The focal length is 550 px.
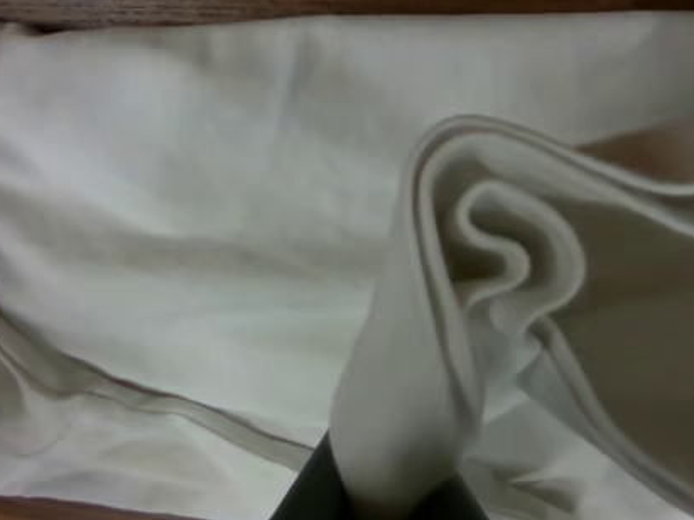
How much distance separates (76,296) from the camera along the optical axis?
6.13 inches

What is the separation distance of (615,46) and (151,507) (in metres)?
0.222

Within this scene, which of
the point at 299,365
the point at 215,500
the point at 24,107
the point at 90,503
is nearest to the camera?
the point at 24,107

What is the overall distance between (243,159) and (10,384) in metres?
0.101

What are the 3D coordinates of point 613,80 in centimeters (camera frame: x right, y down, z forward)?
(5.6, -3.7, 10.9)

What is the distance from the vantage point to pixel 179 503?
214 mm

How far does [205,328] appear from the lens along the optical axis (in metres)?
0.160

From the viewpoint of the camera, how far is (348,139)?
126mm

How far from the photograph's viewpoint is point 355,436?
0.078 metres

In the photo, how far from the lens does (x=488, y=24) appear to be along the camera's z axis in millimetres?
110

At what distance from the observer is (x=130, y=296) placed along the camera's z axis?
15.4 centimetres

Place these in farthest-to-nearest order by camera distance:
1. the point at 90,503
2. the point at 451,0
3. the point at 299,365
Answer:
the point at 90,503, the point at 299,365, the point at 451,0

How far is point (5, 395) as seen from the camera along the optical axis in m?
0.167

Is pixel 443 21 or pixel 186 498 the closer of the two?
pixel 443 21

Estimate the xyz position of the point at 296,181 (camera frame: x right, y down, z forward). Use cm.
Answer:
(-1.2, -1.9, 13.3)

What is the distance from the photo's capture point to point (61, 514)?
245mm

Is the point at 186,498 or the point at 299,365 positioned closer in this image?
the point at 299,365

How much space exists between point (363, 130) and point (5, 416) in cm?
13.7

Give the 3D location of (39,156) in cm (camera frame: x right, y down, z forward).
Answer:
(-7.6, -2.6, 13.9)

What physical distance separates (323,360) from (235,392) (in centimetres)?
3.2

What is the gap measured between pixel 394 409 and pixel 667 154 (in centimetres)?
8.3

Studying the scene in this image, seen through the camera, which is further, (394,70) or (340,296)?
(340,296)

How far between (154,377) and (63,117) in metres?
0.082
